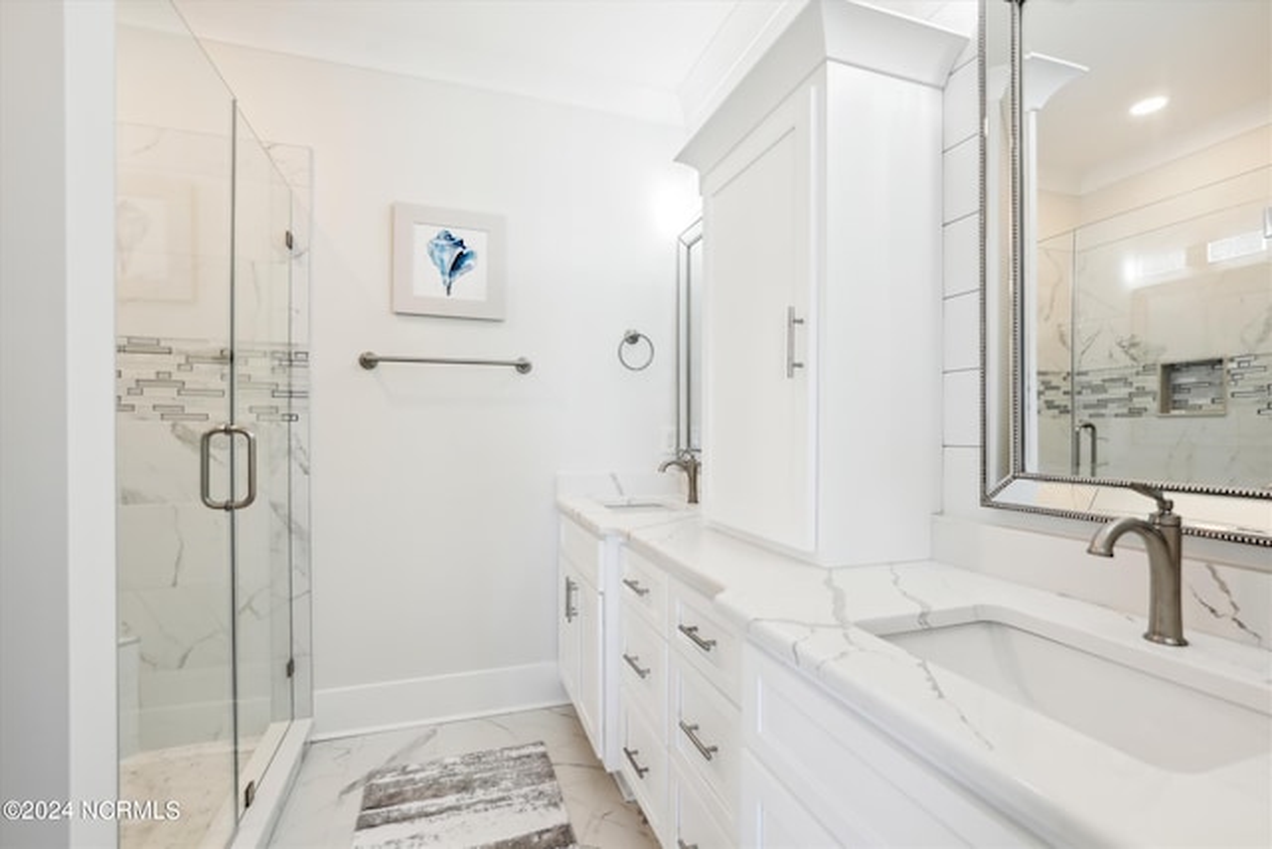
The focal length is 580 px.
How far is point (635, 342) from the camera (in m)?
2.496
